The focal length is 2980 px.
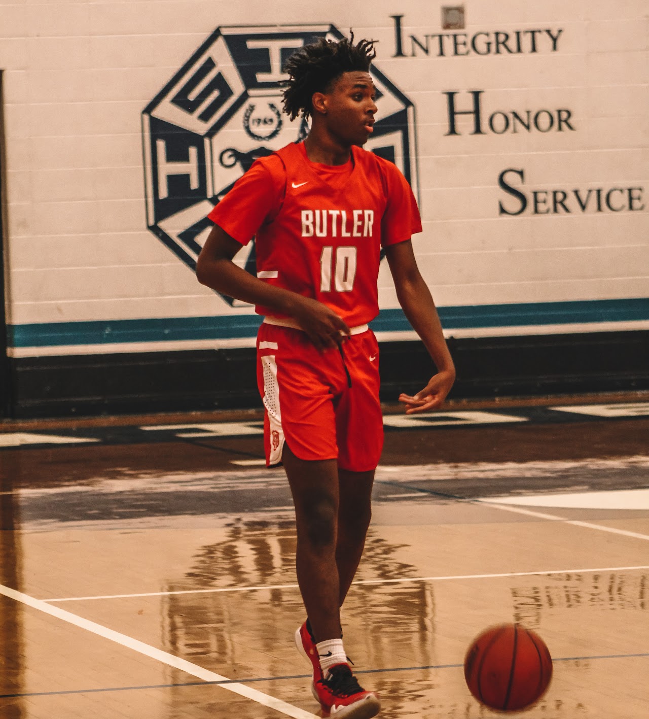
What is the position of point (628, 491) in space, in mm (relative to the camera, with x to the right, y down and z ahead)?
(1944, 845, 19031)

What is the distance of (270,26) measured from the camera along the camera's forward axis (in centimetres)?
3053

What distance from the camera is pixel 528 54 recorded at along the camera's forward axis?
31125mm

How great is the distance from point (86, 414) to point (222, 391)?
1462 mm

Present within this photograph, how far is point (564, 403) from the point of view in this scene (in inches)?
1194

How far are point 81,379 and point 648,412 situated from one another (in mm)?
5906

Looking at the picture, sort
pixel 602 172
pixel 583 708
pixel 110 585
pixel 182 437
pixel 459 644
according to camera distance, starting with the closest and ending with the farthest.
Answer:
pixel 583 708, pixel 459 644, pixel 110 585, pixel 182 437, pixel 602 172

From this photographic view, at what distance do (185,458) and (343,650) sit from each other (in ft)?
45.8

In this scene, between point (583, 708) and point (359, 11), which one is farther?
point (359, 11)

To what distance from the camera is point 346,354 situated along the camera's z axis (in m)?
9.98

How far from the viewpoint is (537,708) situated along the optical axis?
31.4ft

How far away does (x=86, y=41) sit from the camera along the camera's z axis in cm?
2983

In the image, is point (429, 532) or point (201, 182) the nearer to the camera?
point (429, 532)

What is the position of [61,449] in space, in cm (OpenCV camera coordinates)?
(-223, 76, 2523)

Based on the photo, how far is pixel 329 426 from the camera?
386 inches

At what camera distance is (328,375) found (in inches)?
389

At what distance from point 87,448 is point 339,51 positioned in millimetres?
15404

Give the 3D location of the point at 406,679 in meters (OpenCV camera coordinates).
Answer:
(0.28, 1.10, 10.29)

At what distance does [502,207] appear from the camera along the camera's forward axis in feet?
102

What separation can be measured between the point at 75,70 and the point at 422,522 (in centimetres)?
1366

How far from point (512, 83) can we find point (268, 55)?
262cm

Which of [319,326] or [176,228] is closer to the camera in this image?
[319,326]

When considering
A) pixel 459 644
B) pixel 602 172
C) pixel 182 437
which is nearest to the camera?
pixel 459 644
